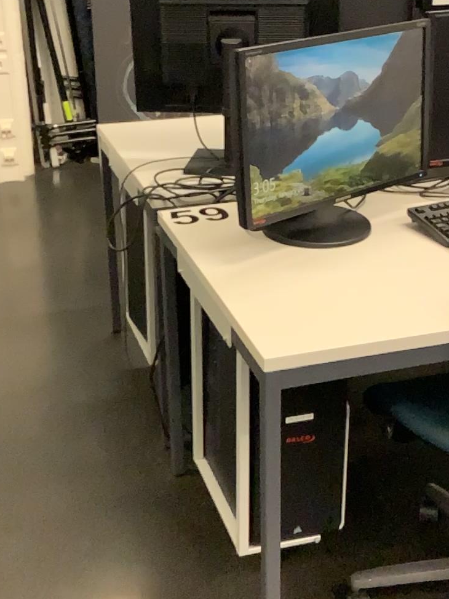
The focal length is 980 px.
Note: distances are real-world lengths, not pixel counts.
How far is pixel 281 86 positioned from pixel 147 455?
1.16m

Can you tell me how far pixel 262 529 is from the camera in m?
1.89

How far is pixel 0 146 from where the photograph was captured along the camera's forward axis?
4945 mm

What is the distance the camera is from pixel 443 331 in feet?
5.78

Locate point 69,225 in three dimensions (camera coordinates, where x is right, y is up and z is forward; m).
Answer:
(-0.69, 0.33, 4.37)

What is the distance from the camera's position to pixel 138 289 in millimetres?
2944

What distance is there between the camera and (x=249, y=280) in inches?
76.3

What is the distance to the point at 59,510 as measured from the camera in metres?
2.48

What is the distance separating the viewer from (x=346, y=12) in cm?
256

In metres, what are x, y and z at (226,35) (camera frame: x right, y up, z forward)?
(0.00, 0.69, 2.53)

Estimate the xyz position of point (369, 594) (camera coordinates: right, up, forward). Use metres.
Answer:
(0.31, -0.62, 2.12)

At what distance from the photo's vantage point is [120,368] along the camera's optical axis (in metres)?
3.13

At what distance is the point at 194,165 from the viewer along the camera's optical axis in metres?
2.60

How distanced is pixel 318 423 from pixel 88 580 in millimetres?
647
